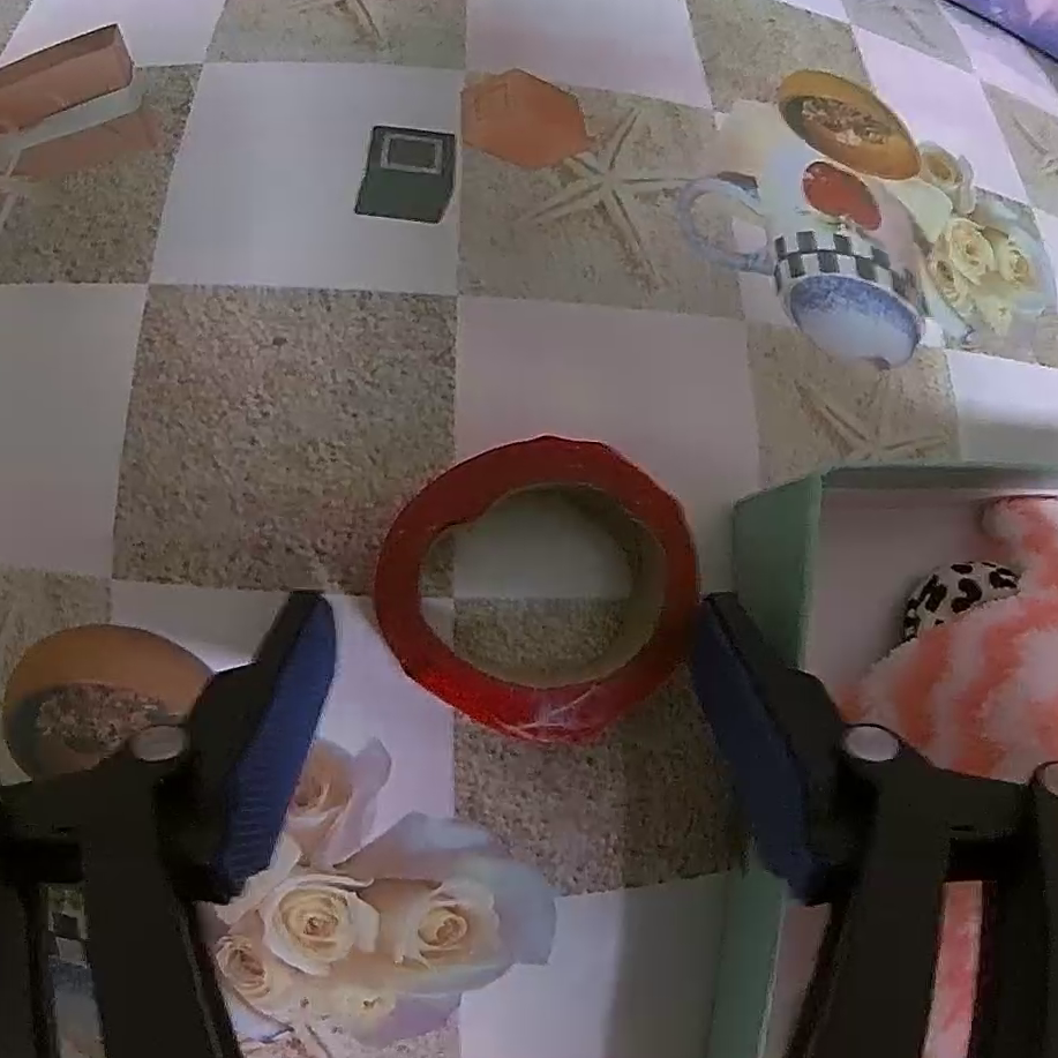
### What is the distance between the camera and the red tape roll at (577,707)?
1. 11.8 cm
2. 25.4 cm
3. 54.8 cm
1

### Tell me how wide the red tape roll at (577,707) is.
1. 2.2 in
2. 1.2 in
1

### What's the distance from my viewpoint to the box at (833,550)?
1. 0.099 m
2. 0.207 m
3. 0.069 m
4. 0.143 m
4

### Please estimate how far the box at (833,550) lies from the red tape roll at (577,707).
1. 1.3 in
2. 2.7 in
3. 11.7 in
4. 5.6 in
2

